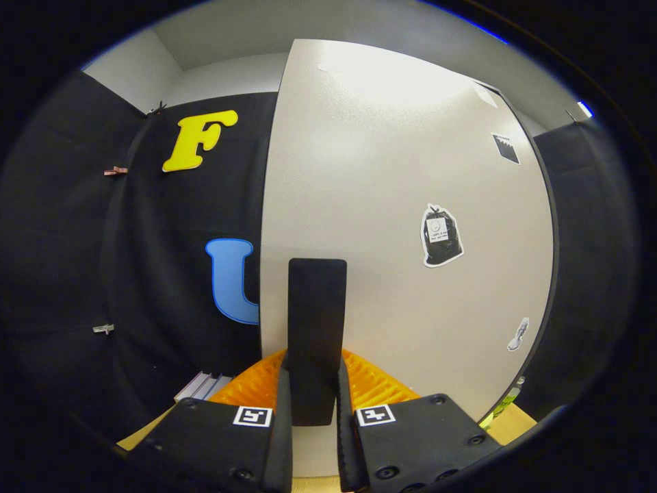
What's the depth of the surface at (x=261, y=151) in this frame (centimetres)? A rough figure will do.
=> 71 cm.
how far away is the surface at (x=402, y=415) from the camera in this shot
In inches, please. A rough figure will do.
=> 2 in.
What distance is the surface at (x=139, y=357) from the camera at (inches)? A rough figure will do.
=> 21 in.
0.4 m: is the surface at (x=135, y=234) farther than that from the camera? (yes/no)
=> Yes.
